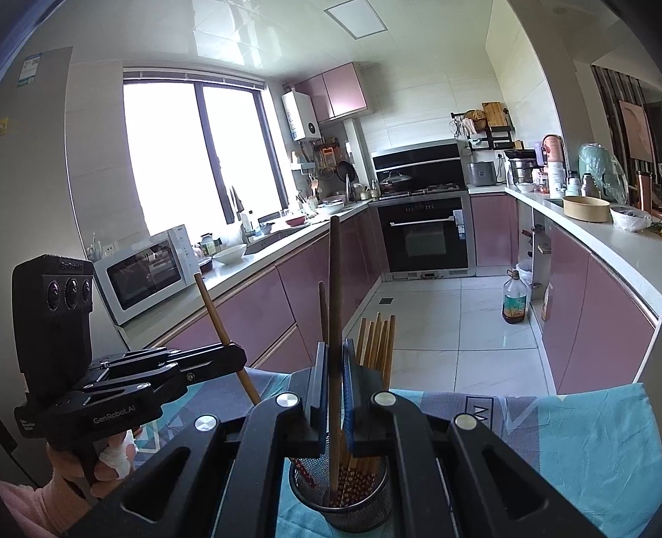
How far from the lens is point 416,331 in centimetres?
163.9

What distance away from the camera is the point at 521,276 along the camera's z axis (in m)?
1.386

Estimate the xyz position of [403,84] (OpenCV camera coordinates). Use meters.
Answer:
(0.732, -1.918, 2.130)

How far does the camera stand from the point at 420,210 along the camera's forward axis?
6.900 ft

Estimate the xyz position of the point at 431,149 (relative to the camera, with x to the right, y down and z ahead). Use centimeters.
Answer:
(96.4, -117.5, 221.7)

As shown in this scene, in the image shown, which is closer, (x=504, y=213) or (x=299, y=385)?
(x=299, y=385)

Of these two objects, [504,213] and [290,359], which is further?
[504,213]

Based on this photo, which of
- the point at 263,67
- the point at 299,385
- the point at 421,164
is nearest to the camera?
the point at 299,385

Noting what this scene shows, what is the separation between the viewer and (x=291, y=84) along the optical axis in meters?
2.170

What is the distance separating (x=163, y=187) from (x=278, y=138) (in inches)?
49.03

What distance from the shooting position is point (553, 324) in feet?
2.893

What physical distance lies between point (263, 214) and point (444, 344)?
1744 millimetres

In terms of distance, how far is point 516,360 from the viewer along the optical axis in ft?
3.582

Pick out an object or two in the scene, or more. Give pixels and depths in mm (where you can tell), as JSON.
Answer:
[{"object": "microwave", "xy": [144, 272], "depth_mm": 775}, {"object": "dark brown chopstick", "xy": [334, 281]}, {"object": "black mesh holder", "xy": [365, 508]}]

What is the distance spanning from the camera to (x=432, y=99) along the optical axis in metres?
2.079

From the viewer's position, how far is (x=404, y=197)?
2122 millimetres

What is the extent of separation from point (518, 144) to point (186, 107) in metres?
2.758

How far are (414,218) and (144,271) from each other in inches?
79.18
